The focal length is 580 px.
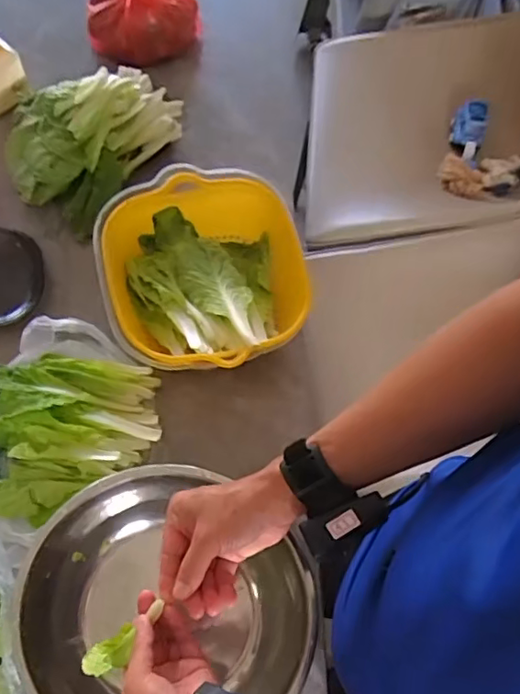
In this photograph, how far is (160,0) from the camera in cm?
91.8

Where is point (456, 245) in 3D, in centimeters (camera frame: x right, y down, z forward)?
(35.5, -16.2, 117.9)

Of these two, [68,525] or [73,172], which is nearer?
[68,525]

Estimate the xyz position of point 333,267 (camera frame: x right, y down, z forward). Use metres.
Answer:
(0.130, -0.127, 1.162)

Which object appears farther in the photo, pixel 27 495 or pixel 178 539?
pixel 27 495

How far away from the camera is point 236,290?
0.722 meters

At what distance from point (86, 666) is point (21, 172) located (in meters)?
0.604

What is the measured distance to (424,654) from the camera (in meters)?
0.329

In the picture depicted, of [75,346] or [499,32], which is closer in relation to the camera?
[75,346]

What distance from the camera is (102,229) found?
0.718m

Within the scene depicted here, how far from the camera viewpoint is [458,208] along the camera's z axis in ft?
4.046

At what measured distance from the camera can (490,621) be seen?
0.955ft

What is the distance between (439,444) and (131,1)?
76.4 centimetres

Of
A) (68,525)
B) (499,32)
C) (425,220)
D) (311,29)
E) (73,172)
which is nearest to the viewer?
(68,525)

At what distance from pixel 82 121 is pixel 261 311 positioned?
32.0 centimetres

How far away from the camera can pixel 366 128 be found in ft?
5.434

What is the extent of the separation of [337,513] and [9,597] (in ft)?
1.119

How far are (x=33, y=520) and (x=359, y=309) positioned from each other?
717mm

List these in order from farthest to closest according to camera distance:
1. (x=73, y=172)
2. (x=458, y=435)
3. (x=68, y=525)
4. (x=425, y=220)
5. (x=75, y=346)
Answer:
(x=425, y=220) → (x=73, y=172) → (x=75, y=346) → (x=68, y=525) → (x=458, y=435)

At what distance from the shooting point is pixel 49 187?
2.615 feet

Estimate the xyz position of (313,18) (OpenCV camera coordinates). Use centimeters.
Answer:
(14.1, -92.0, 203.5)

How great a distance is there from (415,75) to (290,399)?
1068 millimetres

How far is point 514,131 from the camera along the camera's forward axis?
5.450 ft
